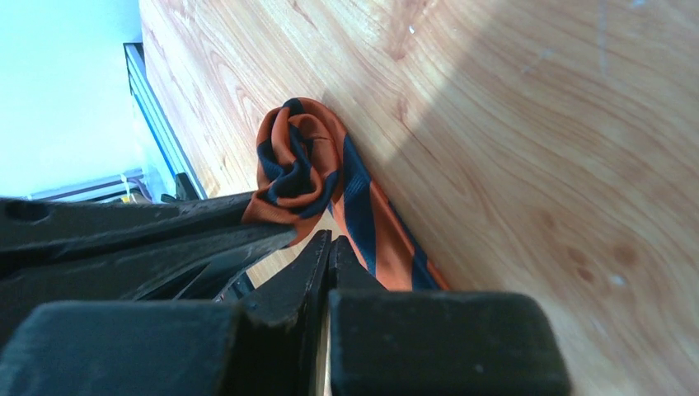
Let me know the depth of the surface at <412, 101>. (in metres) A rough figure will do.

around 0.12 m

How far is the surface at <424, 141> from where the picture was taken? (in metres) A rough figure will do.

around 0.12 m

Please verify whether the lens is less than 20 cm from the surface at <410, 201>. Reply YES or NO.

YES

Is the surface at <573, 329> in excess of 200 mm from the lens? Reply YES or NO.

NO

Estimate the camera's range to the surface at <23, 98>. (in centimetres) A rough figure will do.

around 46 cm

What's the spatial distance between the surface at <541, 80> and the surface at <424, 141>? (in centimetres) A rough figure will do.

around 4 cm

